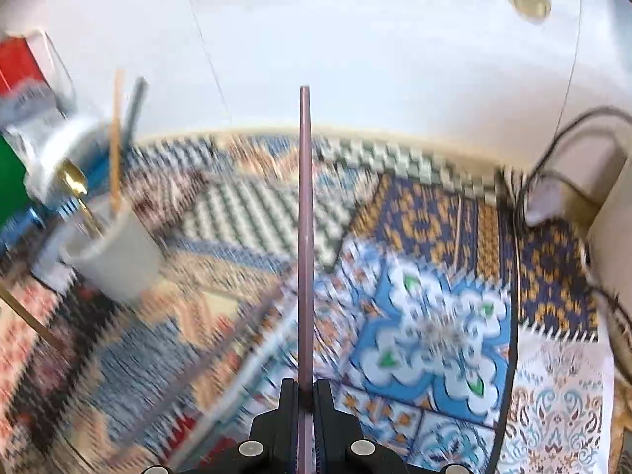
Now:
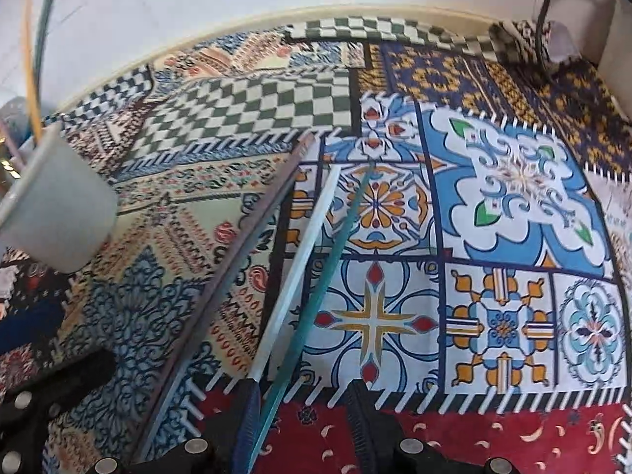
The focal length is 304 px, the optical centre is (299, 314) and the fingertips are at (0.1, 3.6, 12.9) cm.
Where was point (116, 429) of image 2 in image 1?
[125, 419]
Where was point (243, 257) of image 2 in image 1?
[229, 345]
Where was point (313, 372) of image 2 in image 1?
[242, 423]
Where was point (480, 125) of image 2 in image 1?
[428, 281]
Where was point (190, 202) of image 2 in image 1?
[208, 291]
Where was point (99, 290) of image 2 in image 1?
[136, 327]
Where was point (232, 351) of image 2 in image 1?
[206, 398]
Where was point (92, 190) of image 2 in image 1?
[147, 257]
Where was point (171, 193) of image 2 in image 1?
[198, 277]
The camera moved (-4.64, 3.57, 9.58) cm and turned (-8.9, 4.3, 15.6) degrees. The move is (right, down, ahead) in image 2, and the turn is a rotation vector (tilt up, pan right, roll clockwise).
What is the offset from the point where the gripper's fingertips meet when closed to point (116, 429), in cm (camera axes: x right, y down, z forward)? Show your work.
In image 1: (125, 419)
Lens distortion: too large to triangulate
Depth by eye ≈ 14.7 cm
Right of the camera ≈ -10.8 cm
Down from the camera ≈ 6.8 cm
From the fingertips = (right, down, depth) − fingertips = (-10.8, 6.8, 14.7) − (0.1, 3.6, 12.9) = (-10.9, 3.2, 1.8) cm
If I closed now, would that point be between the fingertips? no
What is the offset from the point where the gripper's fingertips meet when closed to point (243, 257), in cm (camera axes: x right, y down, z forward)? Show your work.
In image 1: (229, 345)
Lens distortion: small
Without the rotation = (229, 345) rotated by (8.9, -4.3, -15.6) degrees = (210, 319)
Parallax in y = 319 − 257 = 62 px
Pixels from centre = 319 − 314 = 5 px
Depth = (focal length × move down − pixels from centre × move ahead) / parallax = (304 × 3.57 − 5 × 9.58) / 62 = (1085.28 − 47.9) / 62 = 1037.38 / 62 = 16.7 cm
Right of the camera = (x − centre x) × depth / focal length = (243 − 299) × 16.7 / 304 = -3.1 cm
Down from the camera = (y − centre y) × depth / focal length = (257 − 314) × 16.7 / 304 = -3.1 cm
From the fingertips = (right, down, depth) − fingertips = (-3.1, -3.1, 16.7) − (0.1, 3.6, 12.9) = (-3.2, -6.7, 3.8) cm
If I closed now, would that point be between the fingertips? no
